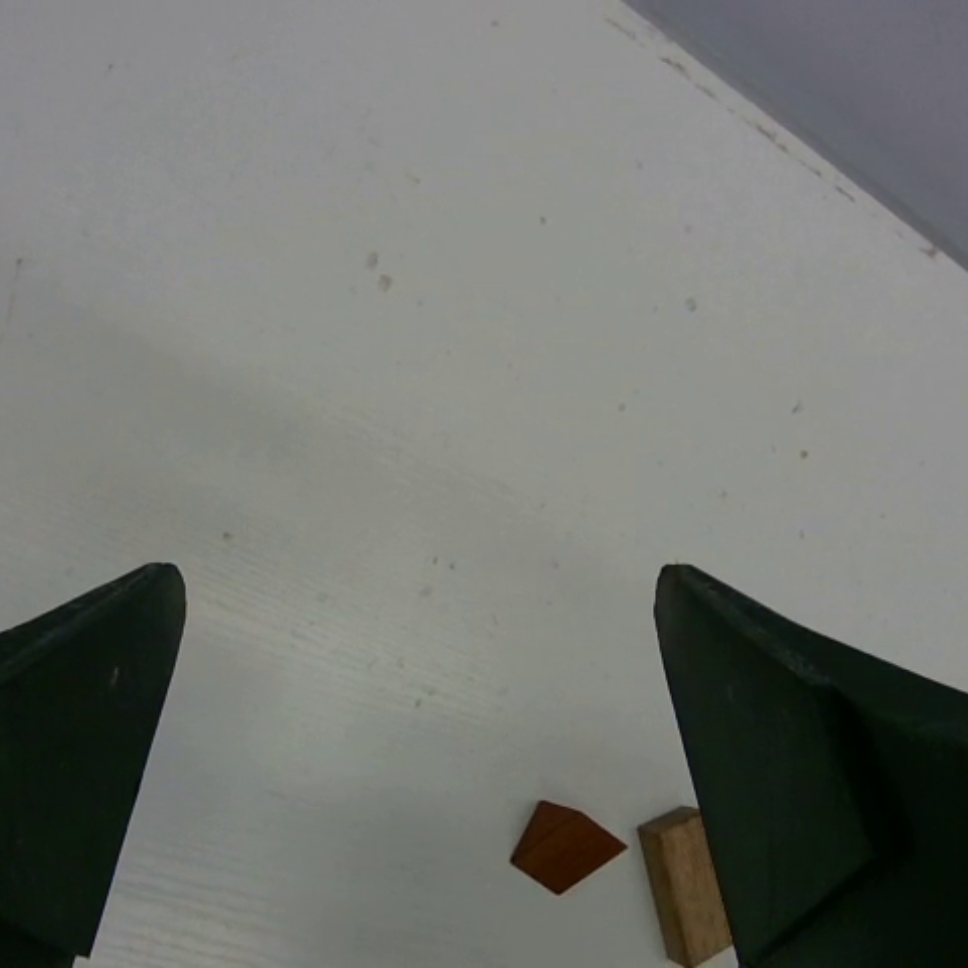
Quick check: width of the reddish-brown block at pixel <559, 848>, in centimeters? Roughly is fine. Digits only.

3

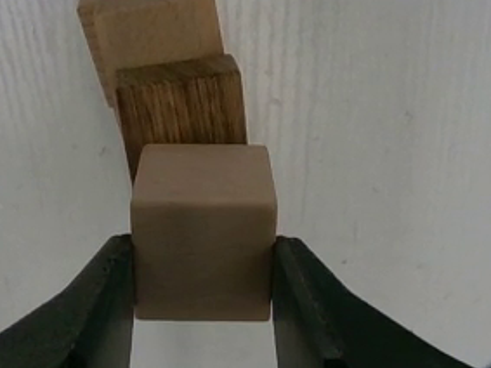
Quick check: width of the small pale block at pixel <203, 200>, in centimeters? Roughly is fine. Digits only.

3

